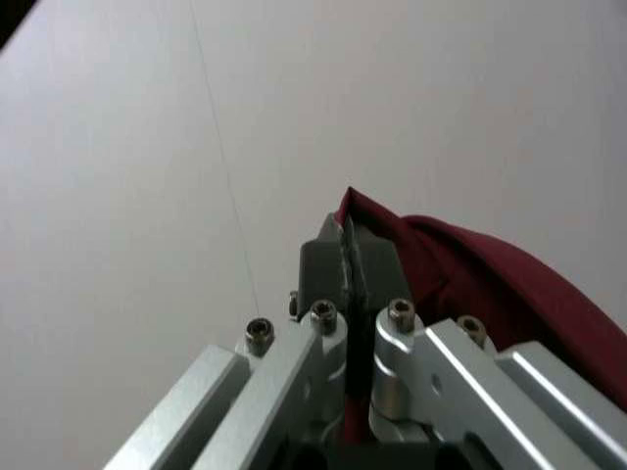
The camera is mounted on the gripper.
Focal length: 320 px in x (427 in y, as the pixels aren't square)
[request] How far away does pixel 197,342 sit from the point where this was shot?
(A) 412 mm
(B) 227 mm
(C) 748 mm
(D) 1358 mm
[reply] (C)
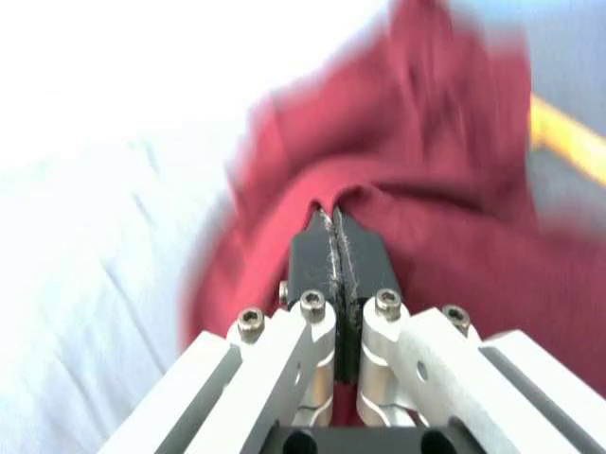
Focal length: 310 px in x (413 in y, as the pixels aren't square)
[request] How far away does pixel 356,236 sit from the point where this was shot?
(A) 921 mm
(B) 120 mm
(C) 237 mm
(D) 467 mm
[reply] (B)
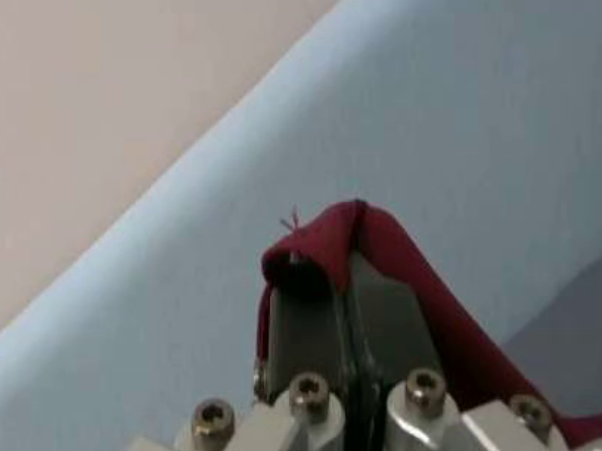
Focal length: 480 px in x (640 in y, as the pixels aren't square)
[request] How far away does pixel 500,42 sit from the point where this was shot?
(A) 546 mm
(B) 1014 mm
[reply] (A)
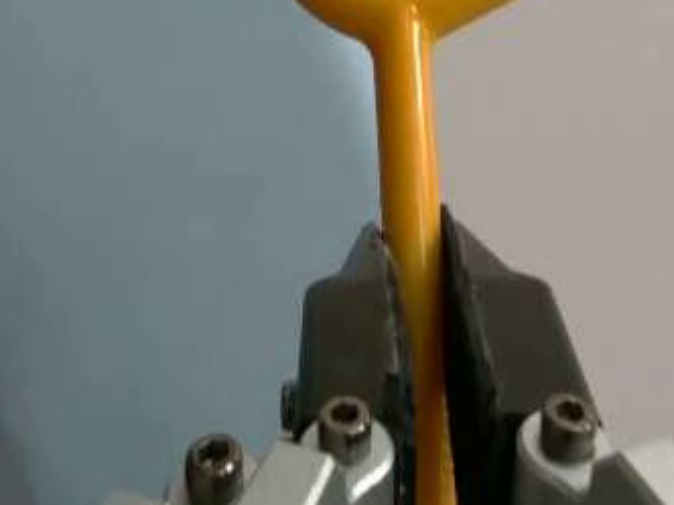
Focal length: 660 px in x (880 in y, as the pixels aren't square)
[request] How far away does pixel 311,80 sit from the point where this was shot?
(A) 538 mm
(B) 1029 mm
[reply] (A)
